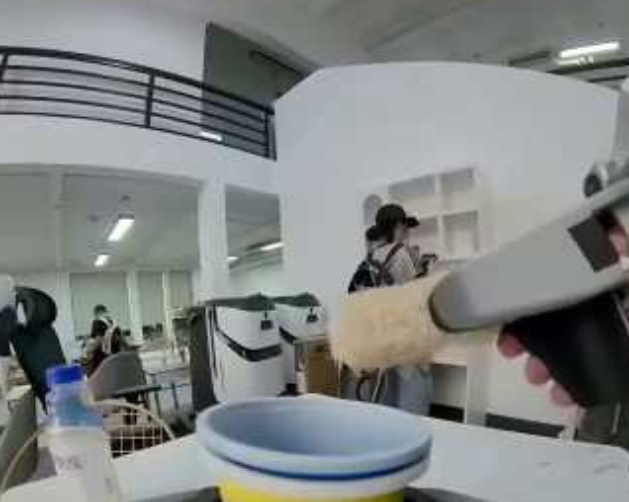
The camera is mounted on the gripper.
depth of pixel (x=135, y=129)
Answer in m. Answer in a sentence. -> It's about 2.66 m away.
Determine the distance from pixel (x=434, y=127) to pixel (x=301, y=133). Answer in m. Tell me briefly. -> Somewhere around 1.62 m.
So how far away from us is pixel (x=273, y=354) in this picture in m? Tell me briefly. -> 2.25 m.
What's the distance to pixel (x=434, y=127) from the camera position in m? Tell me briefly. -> Approximately 2.49 m.
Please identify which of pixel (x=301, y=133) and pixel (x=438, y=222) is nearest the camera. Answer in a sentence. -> The nearer one is pixel (x=438, y=222).
